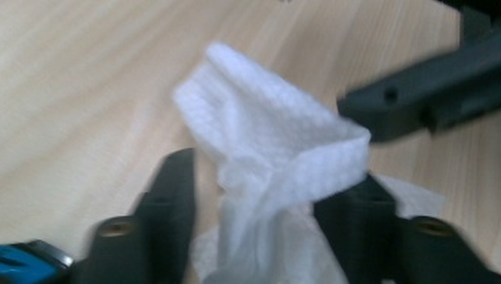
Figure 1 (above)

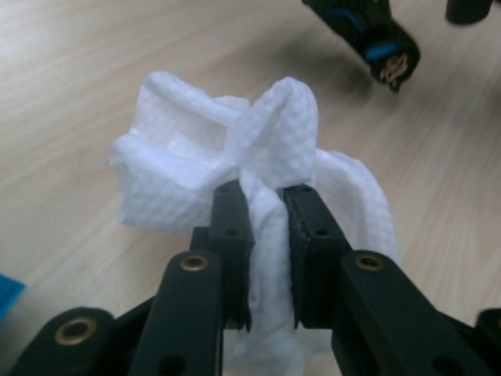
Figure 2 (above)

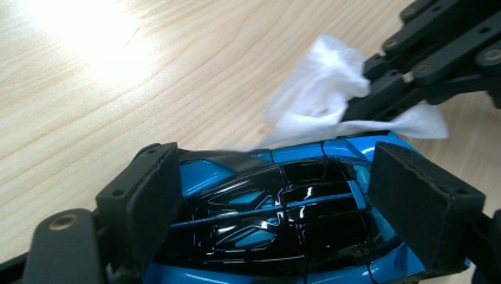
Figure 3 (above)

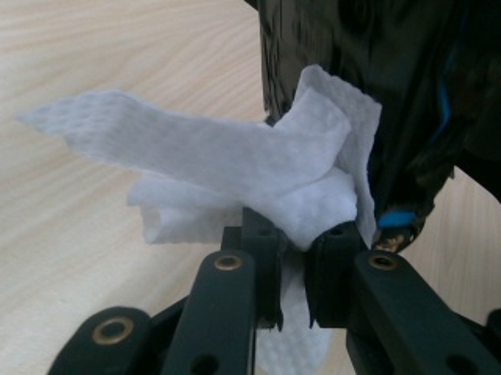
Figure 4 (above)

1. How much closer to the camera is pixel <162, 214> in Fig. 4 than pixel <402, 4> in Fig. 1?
13.0 cm
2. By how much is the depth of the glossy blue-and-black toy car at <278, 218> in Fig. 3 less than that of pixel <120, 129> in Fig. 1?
4.2 cm
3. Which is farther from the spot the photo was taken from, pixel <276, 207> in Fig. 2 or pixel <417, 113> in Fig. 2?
Pixel <417, 113> in Fig. 2
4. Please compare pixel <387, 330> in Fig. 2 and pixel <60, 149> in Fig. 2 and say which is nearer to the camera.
Pixel <387, 330> in Fig. 2
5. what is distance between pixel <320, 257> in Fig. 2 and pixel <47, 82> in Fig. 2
17.0 cm
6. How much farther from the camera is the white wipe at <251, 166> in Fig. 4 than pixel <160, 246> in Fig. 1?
2.0 cm
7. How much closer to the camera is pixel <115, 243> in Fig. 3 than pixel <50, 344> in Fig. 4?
7.3 cm
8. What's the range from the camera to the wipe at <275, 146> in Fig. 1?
9.6 cm
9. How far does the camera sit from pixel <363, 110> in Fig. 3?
11.1 cm
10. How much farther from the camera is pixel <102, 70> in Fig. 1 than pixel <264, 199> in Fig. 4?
5.4 cm
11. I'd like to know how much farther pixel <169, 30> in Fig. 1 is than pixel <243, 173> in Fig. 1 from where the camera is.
6.9 cm
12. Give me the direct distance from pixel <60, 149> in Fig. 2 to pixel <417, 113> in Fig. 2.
22.7 cm
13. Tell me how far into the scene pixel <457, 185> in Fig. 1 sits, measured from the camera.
16.7 cm
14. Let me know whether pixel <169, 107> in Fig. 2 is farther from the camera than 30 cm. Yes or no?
No
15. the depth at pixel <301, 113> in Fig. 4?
9.0 cm
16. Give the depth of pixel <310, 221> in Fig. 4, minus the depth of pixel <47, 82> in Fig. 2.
-8.7 cm
